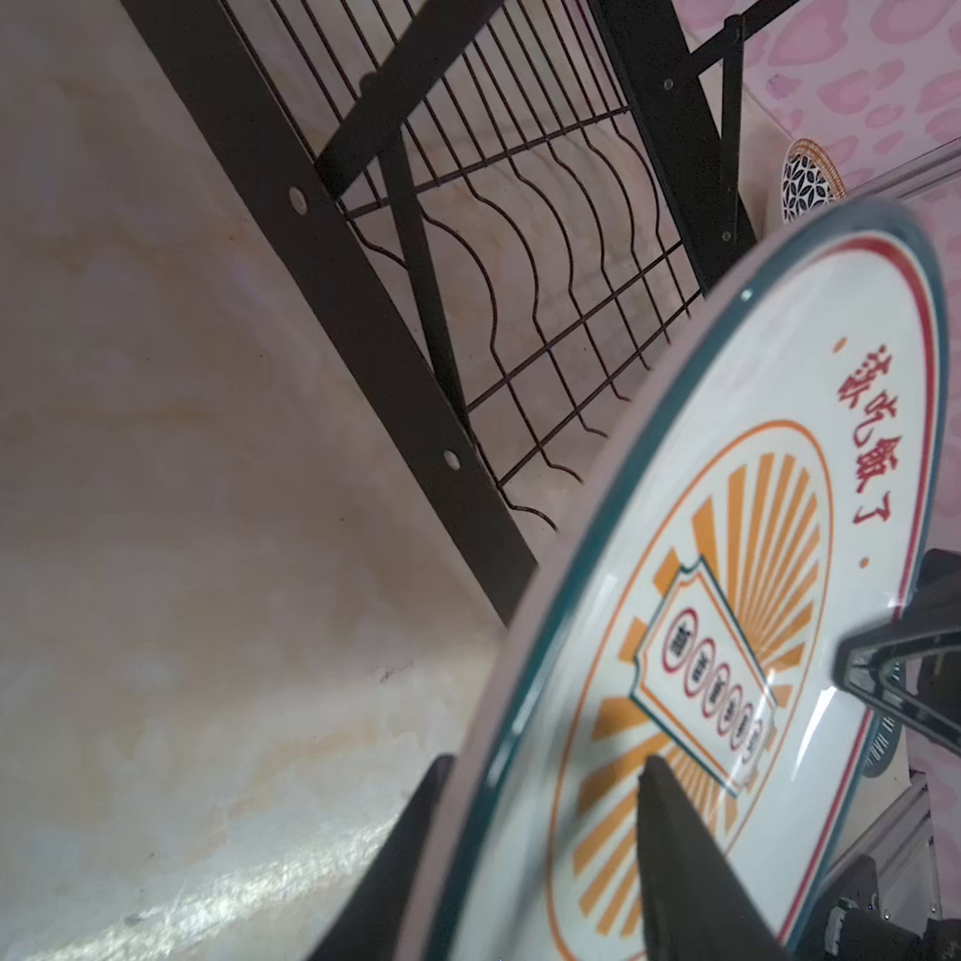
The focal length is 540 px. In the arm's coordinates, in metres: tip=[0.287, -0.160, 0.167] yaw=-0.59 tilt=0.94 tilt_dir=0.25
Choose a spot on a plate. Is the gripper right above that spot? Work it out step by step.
Plate: pixel (741, 542)
Going straight down, the gripper lands at: (549, 783)
Error right in the picture ≈ 0.041 m
Error up in the picture ≈ 0.041 m
Picture right, in the arm's axes = (cos(yaw), sin(yaw)) = (cos(-0.59), sin(-0.59)) = (0.831, -0.556)
Picture up, in the arm's axes = (-sin(yaw), cos(yaw)) = (0.556, 0.831)
Move = error right × picture right + error up × picture up = 0.041 × (0.831, -0.556) + 0.041 × (0.556, 0.831) = (0.057, 0.011) m
Goal = tip + move = (0.287, -0.160) + (0.057, 0.011) = (0.344, -0.149) m
Distance to move = √(0.057² + 0.011²) = 0.058 m
Lined up (within 0.02 m)? 0.058 ≥ 0.02, so no
